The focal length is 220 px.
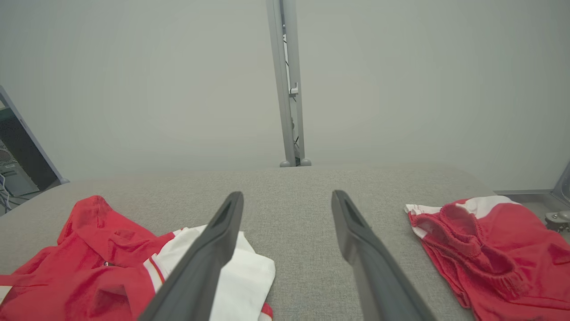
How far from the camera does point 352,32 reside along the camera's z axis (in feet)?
1.95

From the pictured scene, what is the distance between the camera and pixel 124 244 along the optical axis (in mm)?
284

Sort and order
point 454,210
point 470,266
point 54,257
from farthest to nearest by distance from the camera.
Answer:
point 54,257 → point 454,210 → point 470,266

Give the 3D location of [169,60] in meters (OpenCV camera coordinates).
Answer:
(-0.352, -0.363, 0.667)

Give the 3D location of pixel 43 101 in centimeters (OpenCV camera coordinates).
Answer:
(-86.7, -27.8, 75.1)

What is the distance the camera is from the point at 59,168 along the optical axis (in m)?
0.91

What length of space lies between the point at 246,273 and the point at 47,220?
465 mm

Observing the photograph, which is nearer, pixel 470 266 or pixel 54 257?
pixel 470 266

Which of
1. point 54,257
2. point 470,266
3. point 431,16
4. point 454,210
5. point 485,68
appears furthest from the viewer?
point 485,68

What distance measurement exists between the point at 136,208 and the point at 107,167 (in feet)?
2.17

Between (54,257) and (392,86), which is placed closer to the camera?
(54,257)

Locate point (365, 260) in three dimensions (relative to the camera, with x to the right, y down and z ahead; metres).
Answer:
(0.027, 0.027, 0.072)

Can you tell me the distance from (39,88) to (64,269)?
0.83 metres

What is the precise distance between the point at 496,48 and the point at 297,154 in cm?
64.9

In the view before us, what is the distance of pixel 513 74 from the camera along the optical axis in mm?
597

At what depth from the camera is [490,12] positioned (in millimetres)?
530

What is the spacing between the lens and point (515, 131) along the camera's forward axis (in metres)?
0.68

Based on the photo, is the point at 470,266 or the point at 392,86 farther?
the point at 392,86

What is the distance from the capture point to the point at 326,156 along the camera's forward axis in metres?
0.80

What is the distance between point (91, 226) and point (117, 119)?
61.4cm

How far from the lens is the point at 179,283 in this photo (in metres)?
0.06

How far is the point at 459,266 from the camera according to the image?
0.23m

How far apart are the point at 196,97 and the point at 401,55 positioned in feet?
2.08
